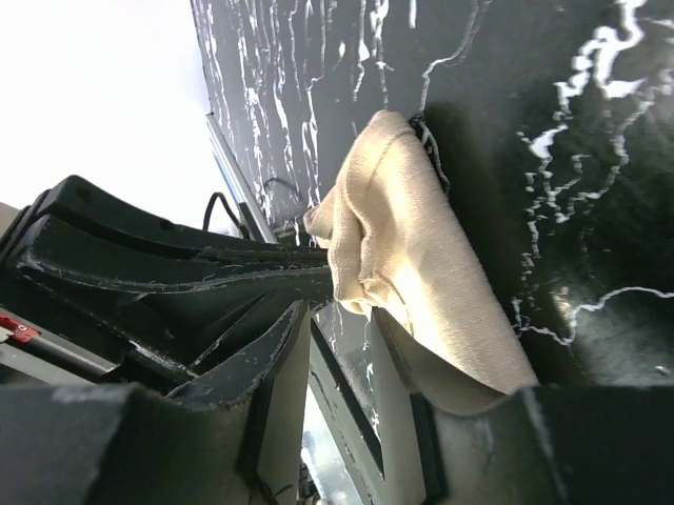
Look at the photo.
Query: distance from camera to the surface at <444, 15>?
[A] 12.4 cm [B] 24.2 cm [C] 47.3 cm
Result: A
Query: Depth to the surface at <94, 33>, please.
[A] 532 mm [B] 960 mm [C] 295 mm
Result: A
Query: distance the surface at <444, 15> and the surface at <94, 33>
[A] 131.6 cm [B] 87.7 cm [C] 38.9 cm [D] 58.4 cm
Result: D
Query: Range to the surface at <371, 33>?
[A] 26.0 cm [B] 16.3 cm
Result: B
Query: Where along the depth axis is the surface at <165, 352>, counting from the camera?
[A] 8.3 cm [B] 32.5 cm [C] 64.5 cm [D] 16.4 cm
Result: D
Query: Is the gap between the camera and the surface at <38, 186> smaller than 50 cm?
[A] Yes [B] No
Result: B
